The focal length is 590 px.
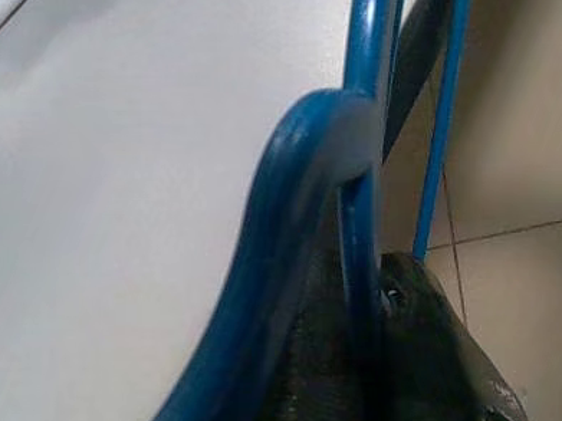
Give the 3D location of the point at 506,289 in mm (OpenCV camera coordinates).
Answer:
(318, 112, 813)

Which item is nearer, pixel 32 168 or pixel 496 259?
pixel 32 168

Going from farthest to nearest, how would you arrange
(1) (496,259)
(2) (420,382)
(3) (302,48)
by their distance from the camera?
(1) (496,259) > (3) (302,48) > (2) (420,382)

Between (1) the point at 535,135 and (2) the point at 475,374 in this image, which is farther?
(1) the point at 535,135

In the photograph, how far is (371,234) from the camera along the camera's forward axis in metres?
0.070

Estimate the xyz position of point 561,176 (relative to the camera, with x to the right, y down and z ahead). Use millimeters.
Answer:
(405, -50, 836)

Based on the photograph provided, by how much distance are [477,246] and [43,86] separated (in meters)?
0.764

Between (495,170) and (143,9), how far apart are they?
31.48 inches

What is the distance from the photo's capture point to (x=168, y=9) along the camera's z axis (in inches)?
6.73

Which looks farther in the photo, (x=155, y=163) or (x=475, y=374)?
(x=155, y=163)

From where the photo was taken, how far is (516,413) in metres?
0.061

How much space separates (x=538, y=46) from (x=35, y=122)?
3.031 feet

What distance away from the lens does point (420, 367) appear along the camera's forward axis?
0.063 m

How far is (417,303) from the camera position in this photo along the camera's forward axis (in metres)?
0.071

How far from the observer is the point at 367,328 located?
68 mm

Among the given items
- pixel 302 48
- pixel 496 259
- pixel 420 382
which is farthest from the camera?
pixel 496 259

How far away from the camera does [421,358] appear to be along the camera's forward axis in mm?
64

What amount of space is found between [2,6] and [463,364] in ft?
0.694

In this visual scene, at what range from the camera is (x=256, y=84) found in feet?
0.469

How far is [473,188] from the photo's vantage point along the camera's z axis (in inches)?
35.15

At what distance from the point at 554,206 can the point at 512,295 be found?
14.3cm

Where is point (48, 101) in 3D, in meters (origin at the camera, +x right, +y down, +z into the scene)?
(-0.071, -0.033, 0.183)

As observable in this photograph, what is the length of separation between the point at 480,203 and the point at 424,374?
86.4 centimetres
